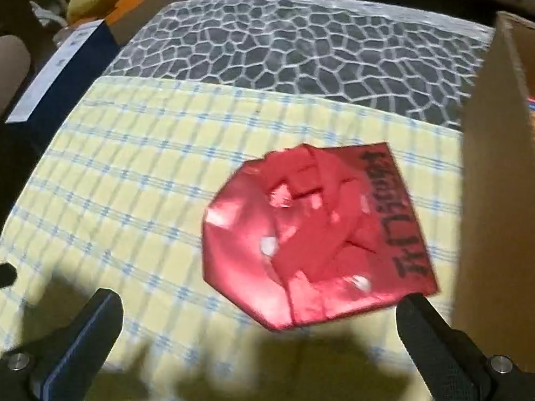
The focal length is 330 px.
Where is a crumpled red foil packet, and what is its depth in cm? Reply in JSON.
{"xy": [317, 231], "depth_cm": 25.4}
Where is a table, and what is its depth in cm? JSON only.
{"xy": [322, 48], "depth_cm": 40.3}
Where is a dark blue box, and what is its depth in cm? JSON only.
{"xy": [63, 86], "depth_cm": 73.8}
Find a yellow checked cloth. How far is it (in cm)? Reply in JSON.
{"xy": [139, 188], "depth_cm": 32.9}
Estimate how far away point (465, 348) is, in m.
0.070
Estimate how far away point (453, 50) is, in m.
0.380
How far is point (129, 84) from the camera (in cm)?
41.8
